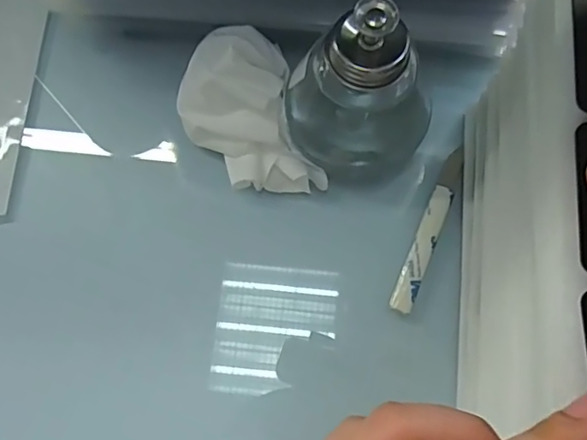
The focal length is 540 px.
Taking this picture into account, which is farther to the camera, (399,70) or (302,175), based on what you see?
(302,175)

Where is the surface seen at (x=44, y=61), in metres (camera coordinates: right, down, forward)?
(-0.158, -0.100, 0.343)

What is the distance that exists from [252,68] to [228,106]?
26 mm

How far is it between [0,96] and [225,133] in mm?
171

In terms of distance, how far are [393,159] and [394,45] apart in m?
0.08

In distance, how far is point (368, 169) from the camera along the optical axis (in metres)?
0.32

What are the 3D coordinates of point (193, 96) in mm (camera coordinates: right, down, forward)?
(-56, -70, 306)

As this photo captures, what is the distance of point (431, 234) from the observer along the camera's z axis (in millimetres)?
306

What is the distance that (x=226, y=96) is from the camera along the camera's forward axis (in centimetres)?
30.2

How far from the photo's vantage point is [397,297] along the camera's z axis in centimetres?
30.1

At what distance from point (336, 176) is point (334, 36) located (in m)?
0.09

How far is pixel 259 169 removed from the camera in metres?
0.31

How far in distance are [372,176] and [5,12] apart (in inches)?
11.80

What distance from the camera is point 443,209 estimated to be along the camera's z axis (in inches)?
12.16

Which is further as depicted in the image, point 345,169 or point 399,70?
point 345,169

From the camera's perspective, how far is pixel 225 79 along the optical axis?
11.76 inches

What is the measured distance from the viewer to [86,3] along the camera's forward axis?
0.32m

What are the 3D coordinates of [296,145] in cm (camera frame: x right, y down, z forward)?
(0.2, -4.3, 31.2)

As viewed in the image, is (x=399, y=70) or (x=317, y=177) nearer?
(x=399, y=70)

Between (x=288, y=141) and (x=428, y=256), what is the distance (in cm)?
10.2

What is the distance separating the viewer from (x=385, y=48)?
0.26 m
